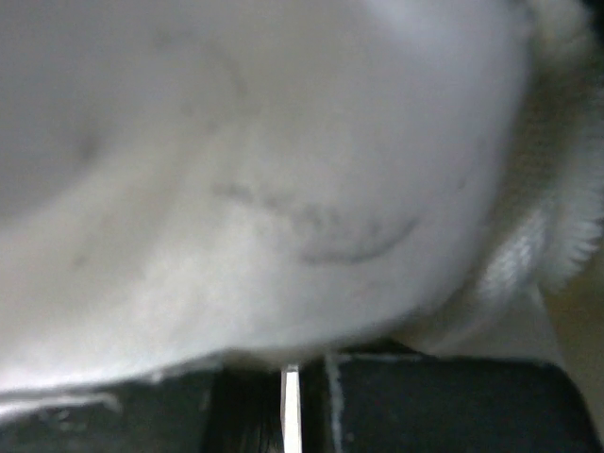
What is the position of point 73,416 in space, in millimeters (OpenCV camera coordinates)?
(-18, 15, 31)

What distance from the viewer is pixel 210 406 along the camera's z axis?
0.032 metres

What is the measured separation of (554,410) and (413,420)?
0.43 inches

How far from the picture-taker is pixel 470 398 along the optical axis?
0.104 ft

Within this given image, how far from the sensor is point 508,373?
0.109 feet

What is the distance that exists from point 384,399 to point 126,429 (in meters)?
0.020

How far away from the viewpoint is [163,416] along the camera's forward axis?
3.1 centimetres

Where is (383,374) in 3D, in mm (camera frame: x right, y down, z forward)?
(7, 12, 33)

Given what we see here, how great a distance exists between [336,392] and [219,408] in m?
0.010

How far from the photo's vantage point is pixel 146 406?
32 millimetres

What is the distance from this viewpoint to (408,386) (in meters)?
0.032

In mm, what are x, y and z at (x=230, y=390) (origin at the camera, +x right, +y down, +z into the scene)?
(-7, 16, 40)

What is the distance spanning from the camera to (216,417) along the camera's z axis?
33 mm

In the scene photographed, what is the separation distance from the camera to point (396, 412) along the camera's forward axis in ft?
0.101

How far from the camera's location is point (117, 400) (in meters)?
0.031
